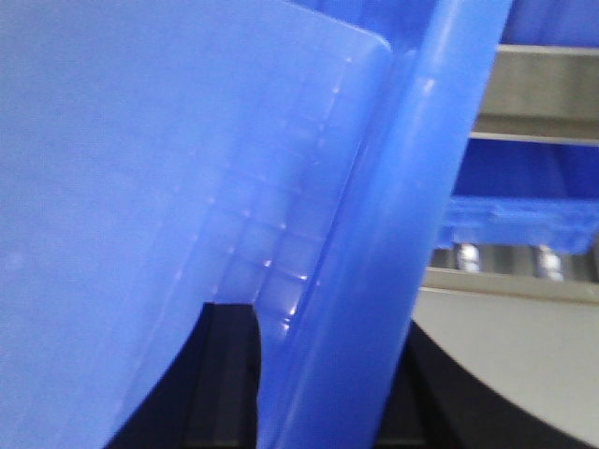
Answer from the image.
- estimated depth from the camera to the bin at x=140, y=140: 10.4 inches
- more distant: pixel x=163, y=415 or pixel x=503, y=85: pixel x=503, y=85
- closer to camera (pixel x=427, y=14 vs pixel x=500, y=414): pixel x=500, y=414
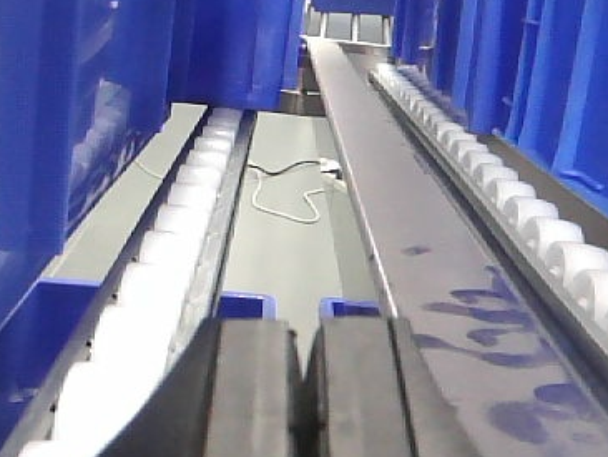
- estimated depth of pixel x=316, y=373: 3.6 inches
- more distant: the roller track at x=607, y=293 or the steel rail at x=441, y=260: the steel rail
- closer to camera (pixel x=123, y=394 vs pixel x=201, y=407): pixel x=201, y=407
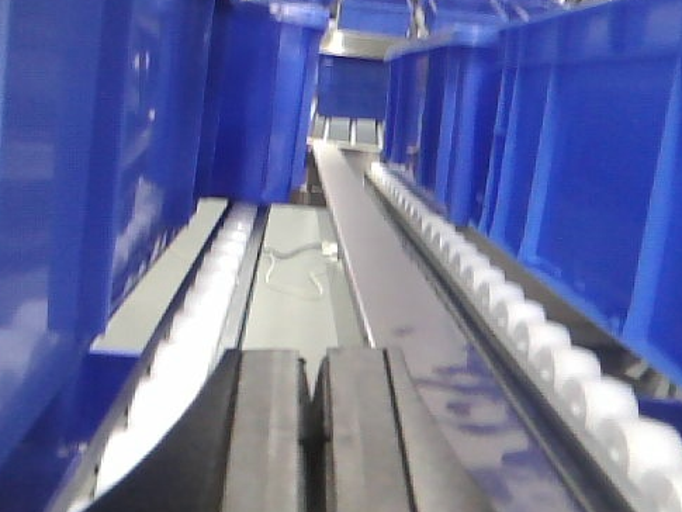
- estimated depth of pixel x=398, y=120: 32.8 inches
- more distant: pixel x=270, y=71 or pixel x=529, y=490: pixel x=270, y=71
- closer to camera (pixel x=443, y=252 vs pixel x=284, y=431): pixel x=284, y=431
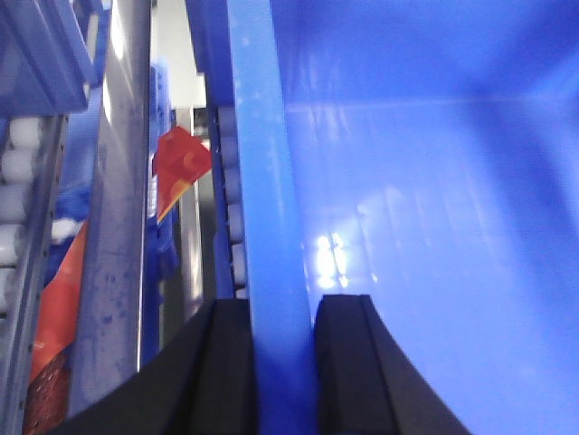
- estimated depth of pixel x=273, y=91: 5.7 inches
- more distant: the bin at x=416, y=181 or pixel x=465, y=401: the bin at x=416, y=181
